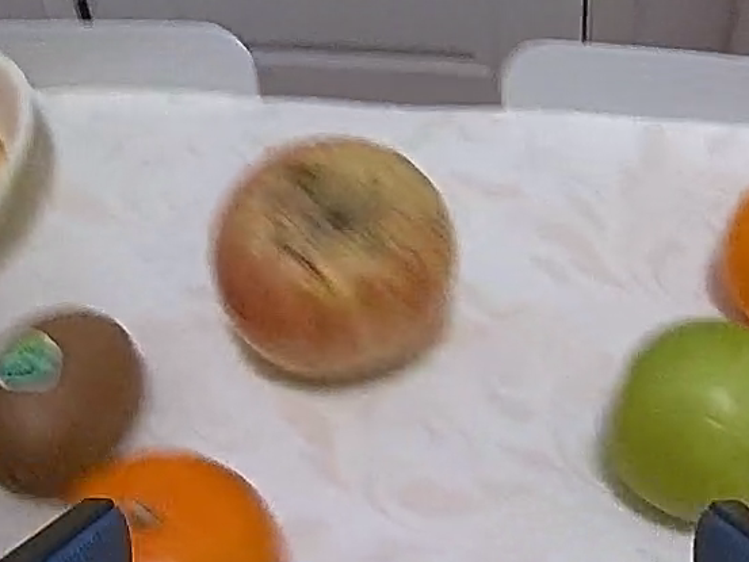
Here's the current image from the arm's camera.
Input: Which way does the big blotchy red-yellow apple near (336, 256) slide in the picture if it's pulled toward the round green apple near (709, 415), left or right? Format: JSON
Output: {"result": "right"}
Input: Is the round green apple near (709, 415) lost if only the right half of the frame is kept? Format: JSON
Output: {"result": "no"}
